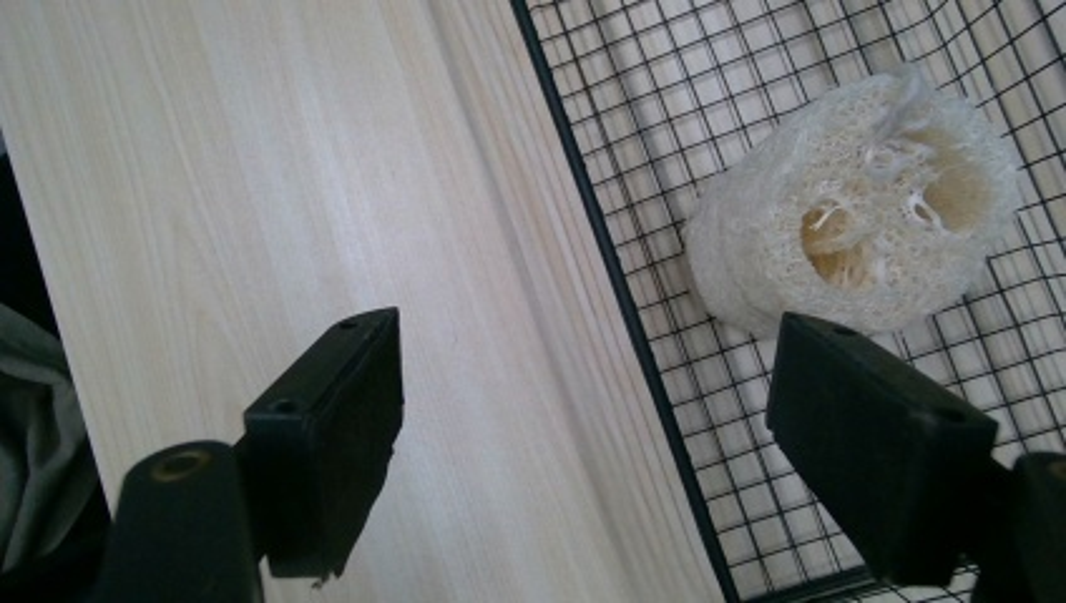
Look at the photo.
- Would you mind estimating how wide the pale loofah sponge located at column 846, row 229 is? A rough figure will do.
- 6 centimeters
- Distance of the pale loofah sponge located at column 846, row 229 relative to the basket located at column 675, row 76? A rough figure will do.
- 11 centimeters
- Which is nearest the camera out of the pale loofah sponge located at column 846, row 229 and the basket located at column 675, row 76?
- the pale loofah sponge
